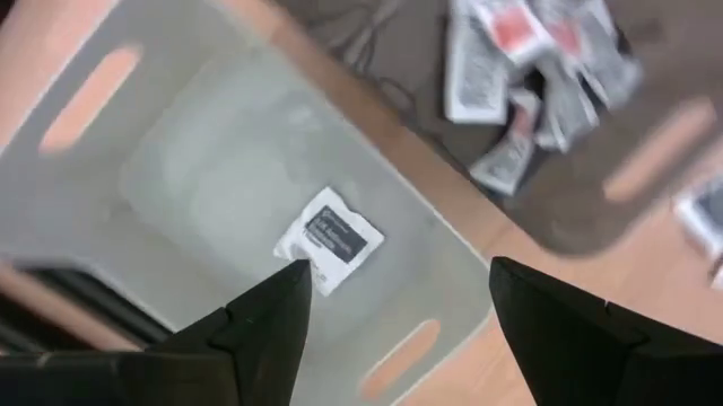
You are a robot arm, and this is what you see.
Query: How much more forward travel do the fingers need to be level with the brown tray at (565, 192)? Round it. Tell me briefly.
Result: It's 0.13 metres.
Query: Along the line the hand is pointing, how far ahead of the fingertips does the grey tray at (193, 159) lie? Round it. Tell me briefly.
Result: Approx. 0.12 metres.
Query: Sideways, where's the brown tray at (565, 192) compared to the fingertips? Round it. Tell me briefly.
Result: I'd say 0.12 metres to the right.
